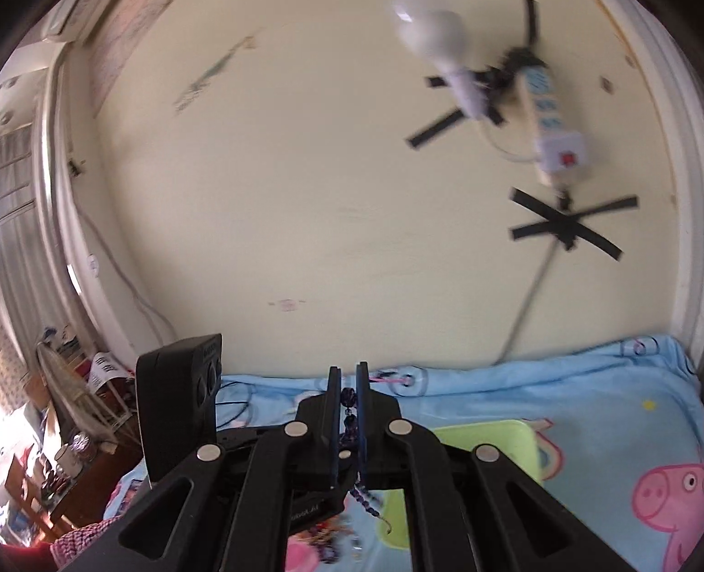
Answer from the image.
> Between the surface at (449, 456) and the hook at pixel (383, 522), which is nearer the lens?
the surface at (449, 456)
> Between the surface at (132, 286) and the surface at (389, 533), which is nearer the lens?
the surface at (389, 533)
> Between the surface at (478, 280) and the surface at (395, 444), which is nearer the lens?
the surface at (395, 444)
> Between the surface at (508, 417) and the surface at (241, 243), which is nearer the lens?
the surface at (508, 417)
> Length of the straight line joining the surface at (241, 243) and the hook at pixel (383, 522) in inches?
20.2 inches
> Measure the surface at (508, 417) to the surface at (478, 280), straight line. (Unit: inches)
8.3 inches
